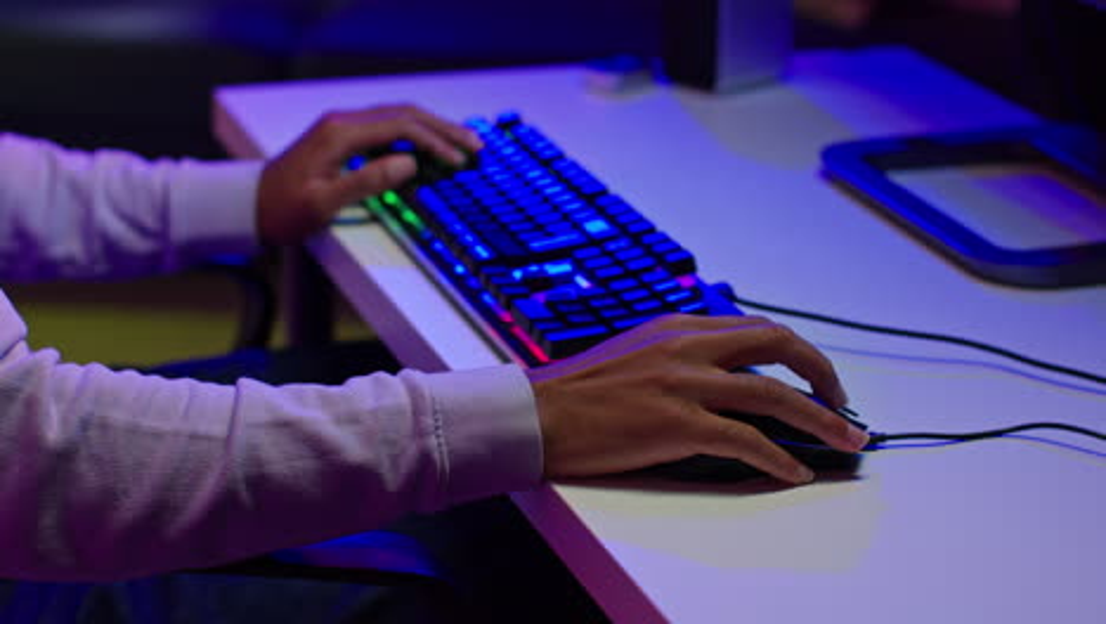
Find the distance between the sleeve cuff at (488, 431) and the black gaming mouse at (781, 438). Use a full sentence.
The sleeve cuff at (488, 431) and the black gaming mouse at (781, 438) sit about 0.16 meters from each other.
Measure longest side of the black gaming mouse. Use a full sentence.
Lengthwise, the black gaming mouse comes in at around 0.12 meters.
